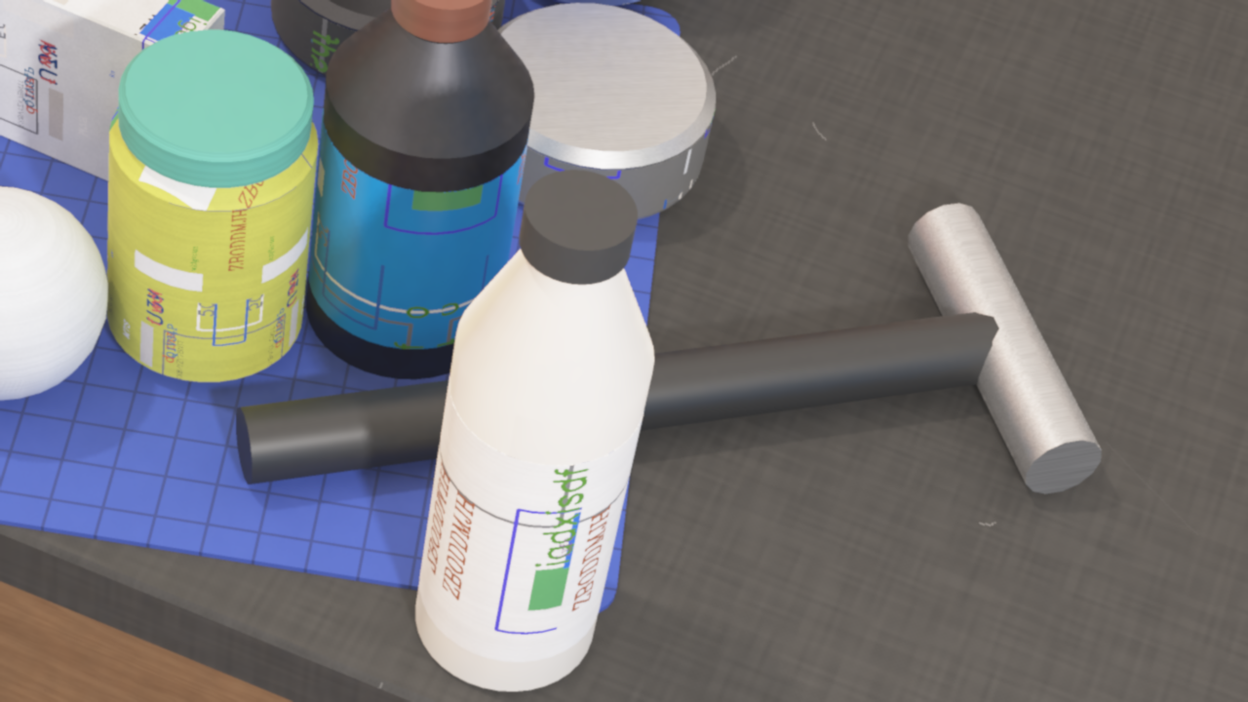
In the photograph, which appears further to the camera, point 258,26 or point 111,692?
point 111,692

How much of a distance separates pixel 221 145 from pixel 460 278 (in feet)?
0.318

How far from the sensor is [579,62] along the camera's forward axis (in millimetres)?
1003

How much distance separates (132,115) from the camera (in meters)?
0.854

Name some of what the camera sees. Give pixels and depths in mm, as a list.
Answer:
- jar (210, 205): 859 mm

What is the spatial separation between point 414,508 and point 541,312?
0.163 metres

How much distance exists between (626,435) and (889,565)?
0.159m

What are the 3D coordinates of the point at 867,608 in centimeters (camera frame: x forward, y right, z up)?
(90.3, 7.7, -8.2)

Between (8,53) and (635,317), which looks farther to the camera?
(8,53)

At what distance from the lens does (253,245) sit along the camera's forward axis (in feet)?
2.873

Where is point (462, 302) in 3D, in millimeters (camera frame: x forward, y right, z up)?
(918, -52, 16)

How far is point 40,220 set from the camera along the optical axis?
87.4 cm

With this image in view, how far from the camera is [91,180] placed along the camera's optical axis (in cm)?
97.8

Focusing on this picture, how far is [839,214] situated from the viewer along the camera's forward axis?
102.3 cm

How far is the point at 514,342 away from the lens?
763 mm

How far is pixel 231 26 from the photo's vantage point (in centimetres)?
104.1

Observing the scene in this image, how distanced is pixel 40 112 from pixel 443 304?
6.49 inches

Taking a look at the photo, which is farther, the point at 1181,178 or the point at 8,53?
the point at 1181,178
